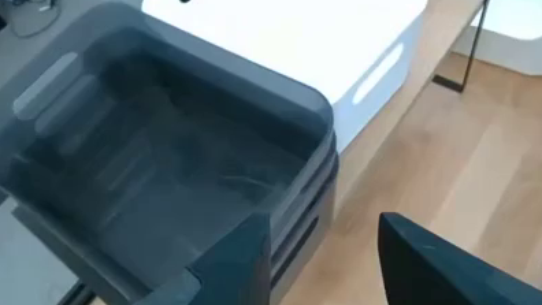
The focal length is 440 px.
finger alignment to the white basket located at (x=294, y=17):
0.4 cm to the left; 4.2 cm up.
remaining TCP advance to the white basket located at (x=294, y=17):
21.5 cm.
